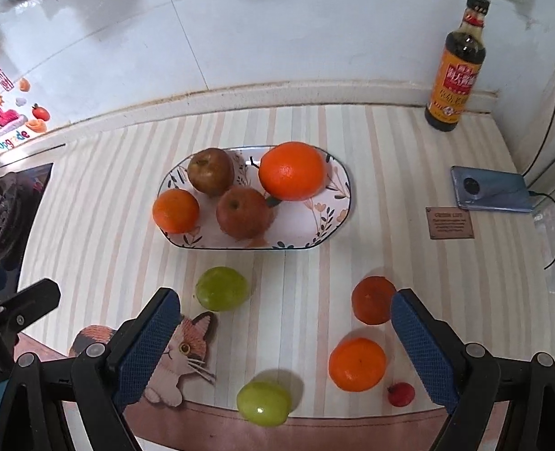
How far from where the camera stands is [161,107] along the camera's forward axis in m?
0.468

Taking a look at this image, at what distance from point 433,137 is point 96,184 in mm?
622

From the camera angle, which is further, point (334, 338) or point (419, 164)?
point (419, 164)

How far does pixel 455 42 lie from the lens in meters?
0.262

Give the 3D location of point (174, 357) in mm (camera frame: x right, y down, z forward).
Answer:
(-136, 175, 324)

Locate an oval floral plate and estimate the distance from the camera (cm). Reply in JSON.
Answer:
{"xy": [332, 223], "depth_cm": 34.5}

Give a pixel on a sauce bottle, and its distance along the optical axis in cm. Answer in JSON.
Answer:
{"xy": [457, 69], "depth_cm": 28.7}

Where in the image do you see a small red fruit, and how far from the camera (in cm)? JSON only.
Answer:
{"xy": [401, 394], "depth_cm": 25.2}

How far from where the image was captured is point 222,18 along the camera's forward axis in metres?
0.315

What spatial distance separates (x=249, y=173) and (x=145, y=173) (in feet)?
0.649

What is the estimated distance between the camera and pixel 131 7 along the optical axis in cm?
27.4

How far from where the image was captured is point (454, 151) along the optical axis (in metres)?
0.384

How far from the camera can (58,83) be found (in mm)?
385

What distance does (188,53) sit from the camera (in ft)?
1.221

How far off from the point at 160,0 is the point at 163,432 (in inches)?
23.42

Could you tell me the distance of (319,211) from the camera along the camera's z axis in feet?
1.206

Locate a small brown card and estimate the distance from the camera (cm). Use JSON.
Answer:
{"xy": [450, 223], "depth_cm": 34.1}

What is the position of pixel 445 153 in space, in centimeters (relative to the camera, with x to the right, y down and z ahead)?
(27.2, -11.4, 38.6)

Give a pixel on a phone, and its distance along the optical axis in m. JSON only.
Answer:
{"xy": [491, 189], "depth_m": 0.342}

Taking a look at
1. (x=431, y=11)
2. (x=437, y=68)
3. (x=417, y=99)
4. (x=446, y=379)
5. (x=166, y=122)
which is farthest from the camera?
(x=166, y=122)

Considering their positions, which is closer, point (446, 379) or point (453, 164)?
point (446, 379)

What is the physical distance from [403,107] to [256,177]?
29.0cm
